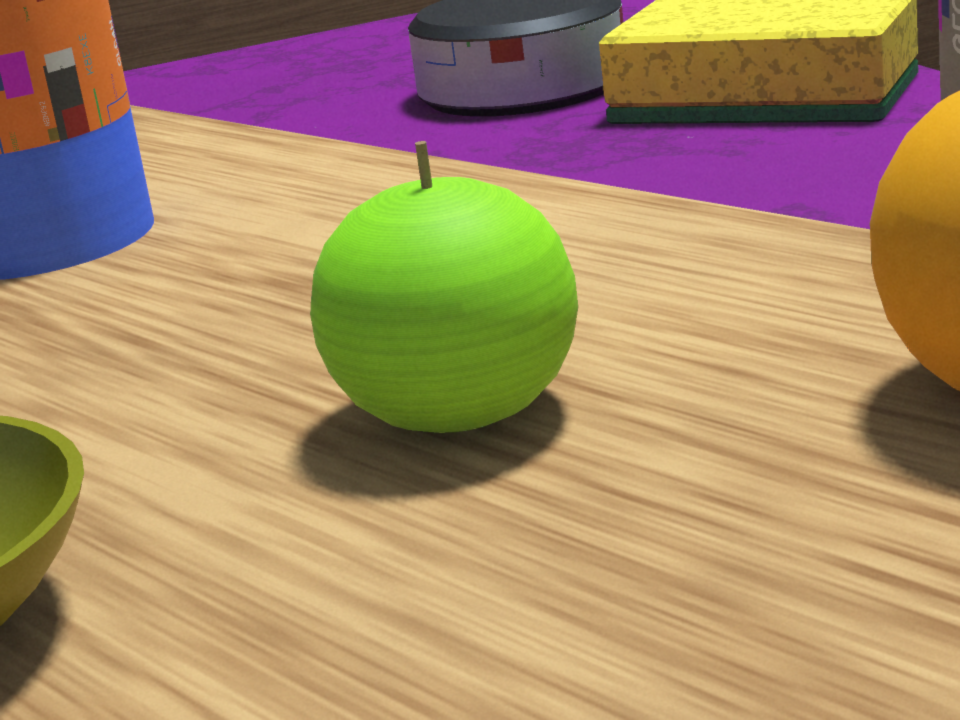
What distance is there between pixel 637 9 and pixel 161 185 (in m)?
0.283

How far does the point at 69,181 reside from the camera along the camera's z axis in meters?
0.526

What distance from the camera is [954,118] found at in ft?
1.099

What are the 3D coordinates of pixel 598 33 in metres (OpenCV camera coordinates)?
(0.045, -0.124, 0.637)

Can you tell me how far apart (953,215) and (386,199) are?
121 millimetres

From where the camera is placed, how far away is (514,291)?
0.354 metres

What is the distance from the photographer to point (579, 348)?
1.373 ft

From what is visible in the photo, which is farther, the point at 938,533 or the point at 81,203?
the point at 81,203

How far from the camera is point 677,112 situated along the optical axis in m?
0.597

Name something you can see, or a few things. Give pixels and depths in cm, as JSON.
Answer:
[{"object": "sponge", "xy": [759, 61], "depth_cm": 57.7}]

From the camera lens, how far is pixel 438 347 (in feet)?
1.153

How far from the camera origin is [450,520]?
0.343 metres

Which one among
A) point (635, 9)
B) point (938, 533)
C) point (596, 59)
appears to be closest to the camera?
point (938, 533)

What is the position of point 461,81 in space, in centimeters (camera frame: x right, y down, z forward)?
(-0.7, -10.6, 63.8)

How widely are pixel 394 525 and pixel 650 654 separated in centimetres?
7.5

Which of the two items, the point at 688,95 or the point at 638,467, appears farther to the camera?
the point at 688,95

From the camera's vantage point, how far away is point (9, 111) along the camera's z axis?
1.677 feet

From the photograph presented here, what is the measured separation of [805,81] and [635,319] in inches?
7.09
